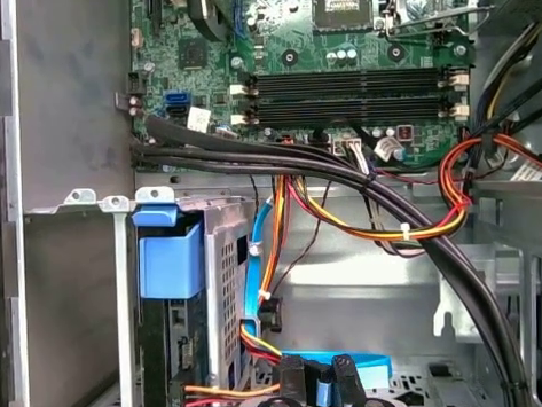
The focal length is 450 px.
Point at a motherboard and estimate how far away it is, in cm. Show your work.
Pixel: (284, 29)
Edge pixels: (131, 41), (469, 41)
Apparent size = 469 - 131 = 338 px
Physical size ~ 24.1 cm
Distance from the camera = focal length * physical size / apparent size = 450 * 24.1 / 338 = 32.1 cm
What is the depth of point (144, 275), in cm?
19.2
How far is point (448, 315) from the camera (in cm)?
27.6
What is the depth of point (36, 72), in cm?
23.9
